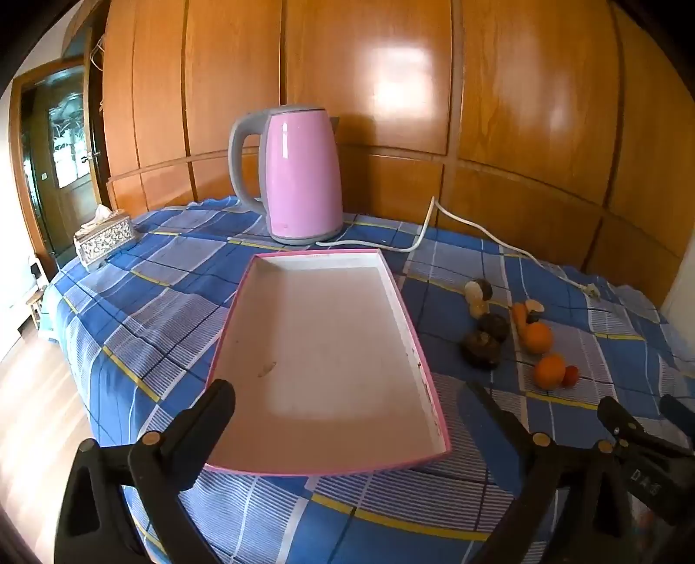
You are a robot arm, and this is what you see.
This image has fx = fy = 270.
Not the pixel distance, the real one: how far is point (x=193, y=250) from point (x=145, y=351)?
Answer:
~10.0in
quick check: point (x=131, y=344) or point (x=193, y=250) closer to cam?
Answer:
Point (x=131, y=344), it seems.
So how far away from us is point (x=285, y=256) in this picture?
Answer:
It's roughly 13.8in from the lens.
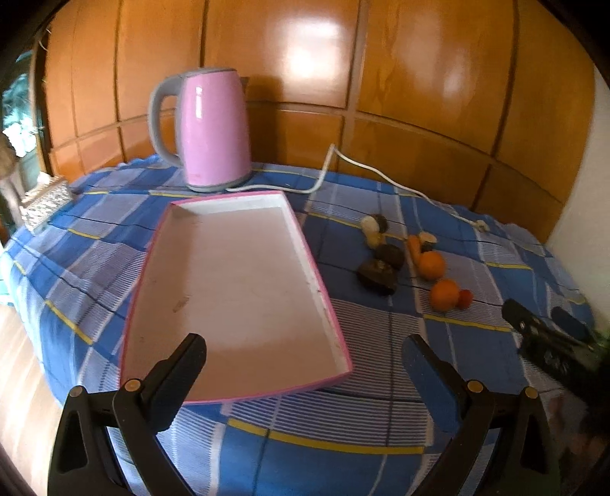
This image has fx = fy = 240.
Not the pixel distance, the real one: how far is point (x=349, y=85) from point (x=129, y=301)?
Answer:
~22.6in
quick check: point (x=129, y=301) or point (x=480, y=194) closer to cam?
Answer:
Point (x=129, y=301), it seems.
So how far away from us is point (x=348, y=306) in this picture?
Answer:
It's roughly 10.0in from the lens.
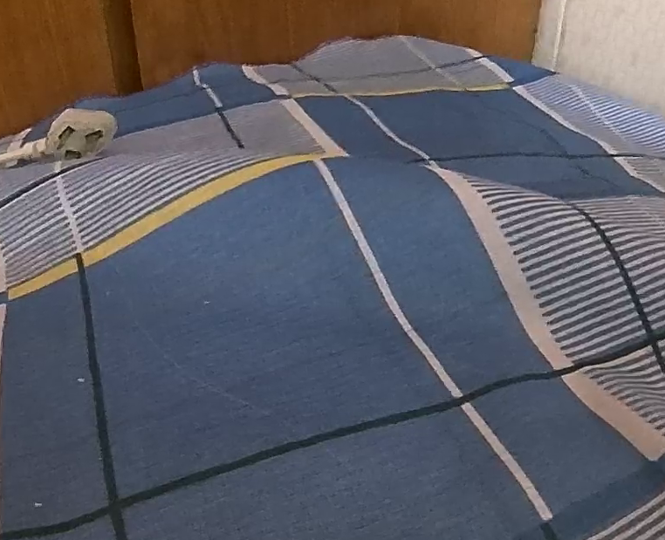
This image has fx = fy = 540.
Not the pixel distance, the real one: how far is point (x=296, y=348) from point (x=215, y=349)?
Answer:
~1.0in
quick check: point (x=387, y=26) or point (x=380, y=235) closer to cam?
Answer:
Point (x=380, y=235), it seems.
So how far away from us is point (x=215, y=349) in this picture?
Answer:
It's roughly 6.3in from the lens.
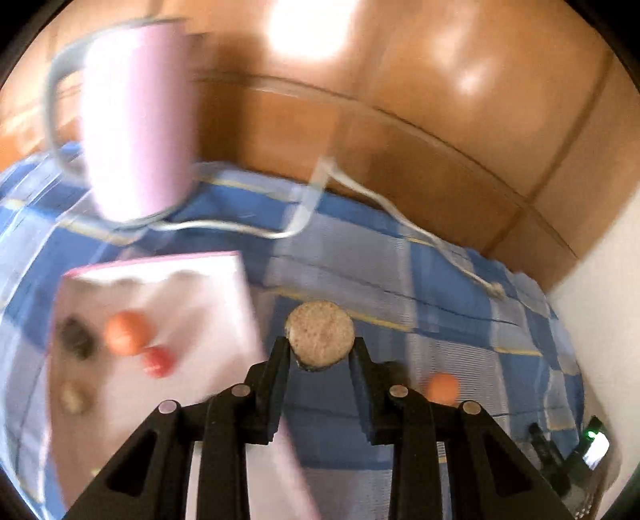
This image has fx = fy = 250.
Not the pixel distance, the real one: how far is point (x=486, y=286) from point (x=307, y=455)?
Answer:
~16.0in
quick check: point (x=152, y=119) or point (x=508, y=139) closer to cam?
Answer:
Point (x=152, y=119), it seems.
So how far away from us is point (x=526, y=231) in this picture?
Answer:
It's roughly 16.0in from the lens.
